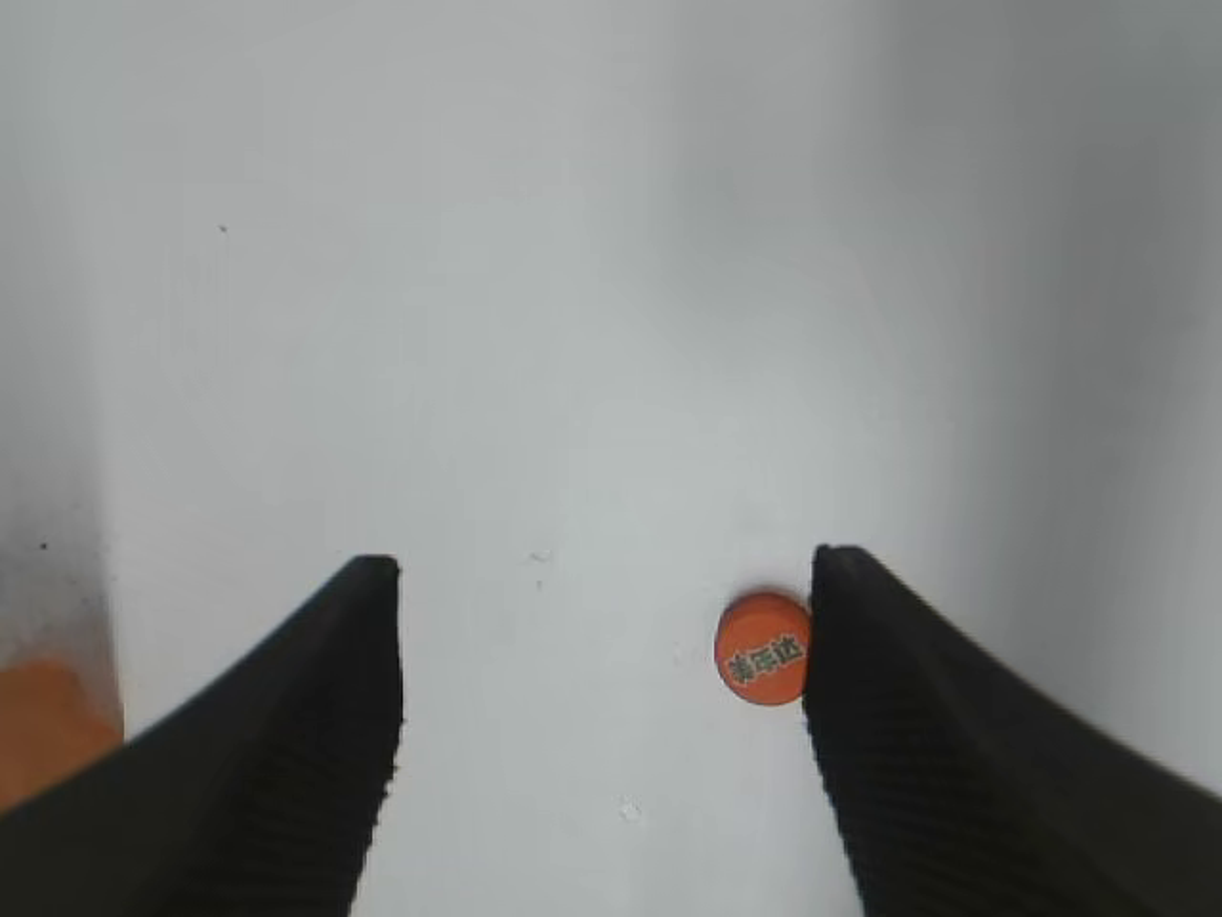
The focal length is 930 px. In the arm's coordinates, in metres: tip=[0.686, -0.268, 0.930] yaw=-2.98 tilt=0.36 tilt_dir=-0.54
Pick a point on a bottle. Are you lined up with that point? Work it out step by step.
Bottle: pixel (42, 734)
Spot straight below the gripper: (744, 413)
Error right in the image ≈ -0.226 m
Error up in the image ≈ -0.111 m
Image right, in the arm's axes = (cos(yaw), sin(yaw)) = (cos(-2.98), sin(-2.98)) = (-0.987, -0.161)
Image up, in the arm's axes = (-sin(yaw), cos(yaw)) = (0.161, -0.987)
Move = error right × image right + error up × image up = -0.226 × (-0.987, -0.161) + (-0.111) × (0.161, -0.987) = (0.205, 0.146) m
Goal = tip + move = (0.686, -0.268) + (0.205, 0.146) = (0.891, -0.122) m
Length of the move = √(0.205² + 0.146²) = 0.252 m
Lined up (within 0.02 m)? 0.252 ≥ 0.02, so no
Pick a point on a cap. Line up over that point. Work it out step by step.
Cap: pixel (762, 652)
Spot straight below the gripper: (744, 413)
Error right in the image ≈ 0.007 m
Error up in the image ≈ -0.069 m
Image right, in the arm's axes = (cos(yaw), sin(yaw)) = (cos(-2.98), sin(-2.98)) = (-0.987, -0.161)
Image up, in the arm's axes = (-sin(yaw), cos(yaw)) = (0.161, -0.987)
Move = error right × image right + error up × image up = 0.007 × (-0.987, -0.161) + (-0.069) × (0.161, -0.987) = (-0.018, 0.067) m
Goal = tip + move = (0.686, -0.268) + (-0.018, 0.067) = (0.668, -0.201) m
Length of the move = √((-0.018)² + 0.067²) = 0.069 m
Lined up before the move (within 0.02 m)? 0.069 ≥ 0.02, so no
